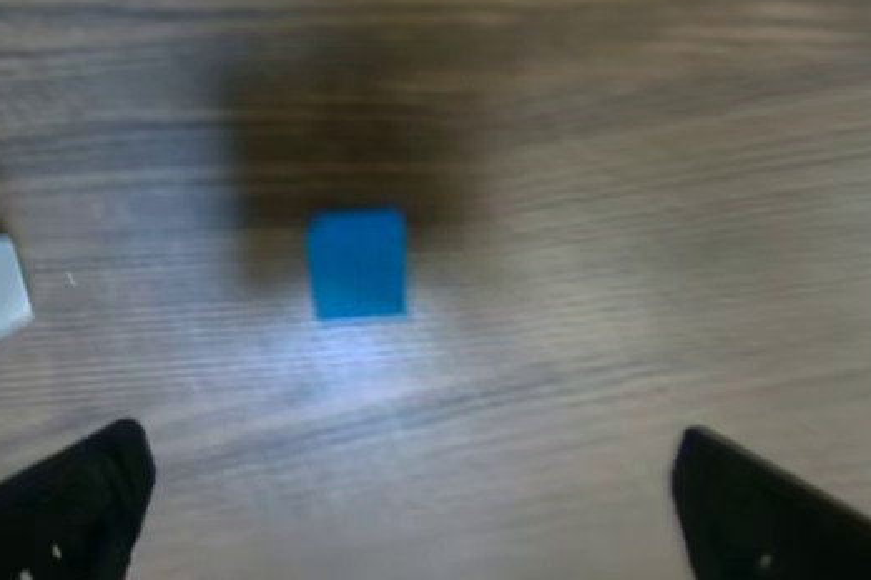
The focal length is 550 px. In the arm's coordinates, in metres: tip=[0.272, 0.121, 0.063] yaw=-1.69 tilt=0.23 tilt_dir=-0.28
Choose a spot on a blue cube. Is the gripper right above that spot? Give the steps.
Blue cube: at (358, 238)
Going straight down, the gripper lands at: (399, 317)
Offset right in the picture ≈ -0.012 m
Offset up in the picture ≈ 0.031 m
Picture right, in the arm's axes = (cos(yaw), sin(yaw)) = (cos(-1.69), sin(-1.69)) = (-0.119, -0.993)
Picture up, in the arm's axes = (-sin(yaw), cos(yaw)) = (0.993, -0.119)
Move = offset right · picture right + offset up · picture up = -0.012 · (-0.119, -0.993) + 0.031 · (0.993, -0.119) = (0.032, 0.008) m
Target = tip + move = (0.272, 0.121) + (0.032, 0.008) = (0.304, 0.129) m
Distance to move = √(0.032² + 0.008²) = 0.033 m
Lined up (within 0.02 m)? 0.033 ≥ 0.02, so no
